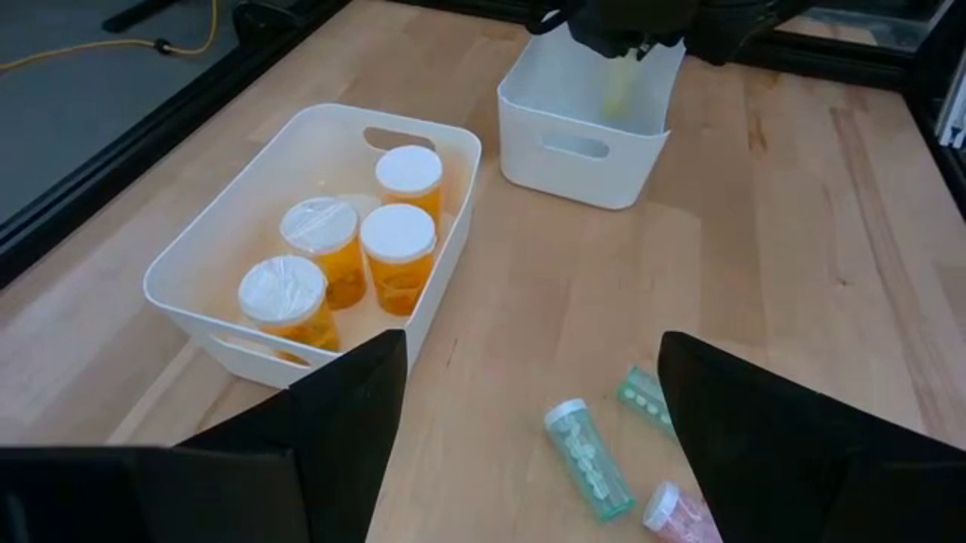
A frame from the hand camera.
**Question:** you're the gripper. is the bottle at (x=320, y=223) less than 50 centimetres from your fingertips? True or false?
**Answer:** True.

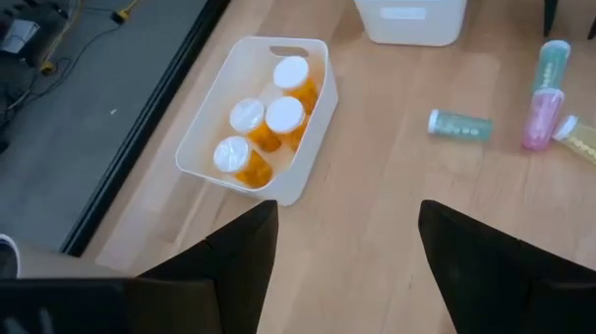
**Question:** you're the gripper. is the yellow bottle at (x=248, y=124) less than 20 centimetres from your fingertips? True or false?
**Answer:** False.

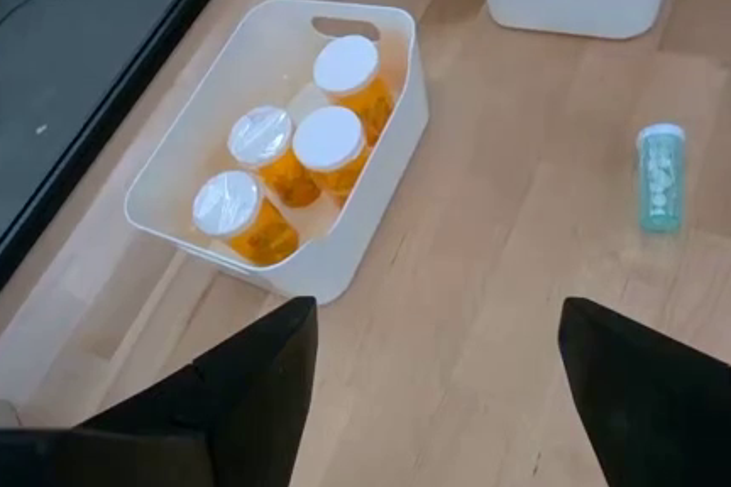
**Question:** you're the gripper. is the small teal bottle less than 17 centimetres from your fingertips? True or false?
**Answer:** False.

